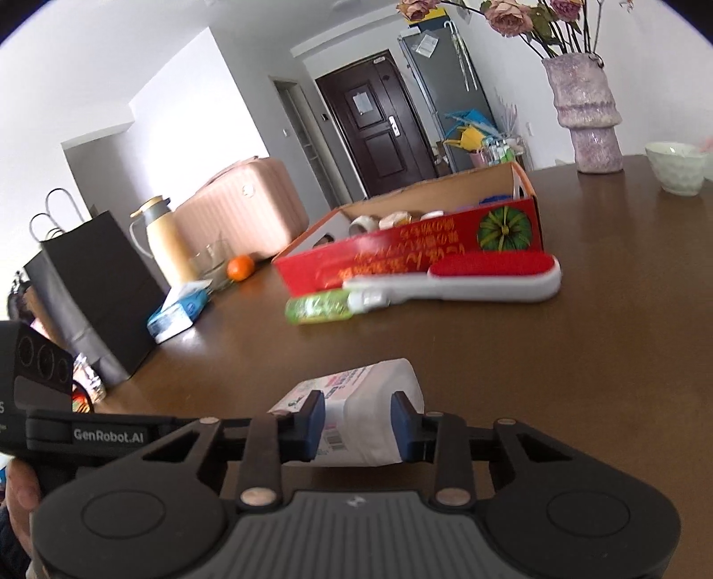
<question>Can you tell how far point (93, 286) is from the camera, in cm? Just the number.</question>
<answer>48.7</answer>
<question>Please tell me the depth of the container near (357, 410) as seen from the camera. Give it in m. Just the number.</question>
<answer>0.132</answer>
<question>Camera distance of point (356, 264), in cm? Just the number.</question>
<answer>37.9</answer>
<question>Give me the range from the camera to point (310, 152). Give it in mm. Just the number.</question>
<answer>3542</answer>
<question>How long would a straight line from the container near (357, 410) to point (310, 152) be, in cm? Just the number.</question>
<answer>401.9</answer>
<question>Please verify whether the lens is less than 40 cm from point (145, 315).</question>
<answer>No.</answer>
